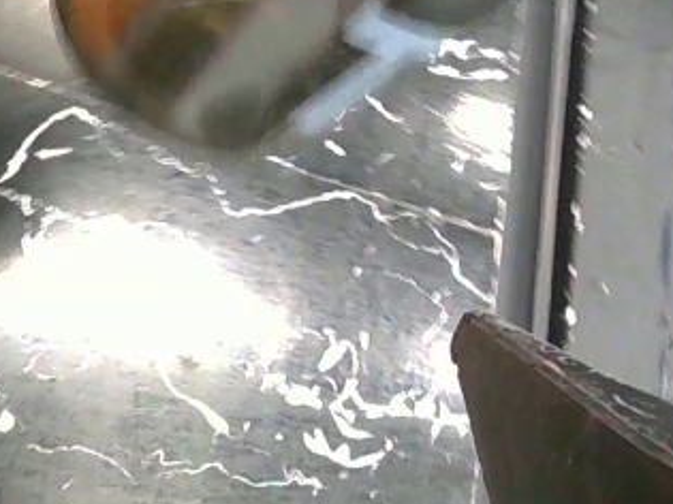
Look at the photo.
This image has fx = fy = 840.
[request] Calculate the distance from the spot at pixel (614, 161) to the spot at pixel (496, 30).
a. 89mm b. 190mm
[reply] a
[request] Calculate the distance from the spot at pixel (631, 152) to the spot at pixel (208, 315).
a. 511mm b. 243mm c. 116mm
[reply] b
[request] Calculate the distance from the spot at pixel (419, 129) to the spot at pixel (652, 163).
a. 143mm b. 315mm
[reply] a
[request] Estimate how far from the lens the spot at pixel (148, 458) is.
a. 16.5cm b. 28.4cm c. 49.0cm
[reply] b
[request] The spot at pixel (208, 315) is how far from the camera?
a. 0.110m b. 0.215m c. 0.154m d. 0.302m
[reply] d
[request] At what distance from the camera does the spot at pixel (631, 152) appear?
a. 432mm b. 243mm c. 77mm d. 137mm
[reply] a
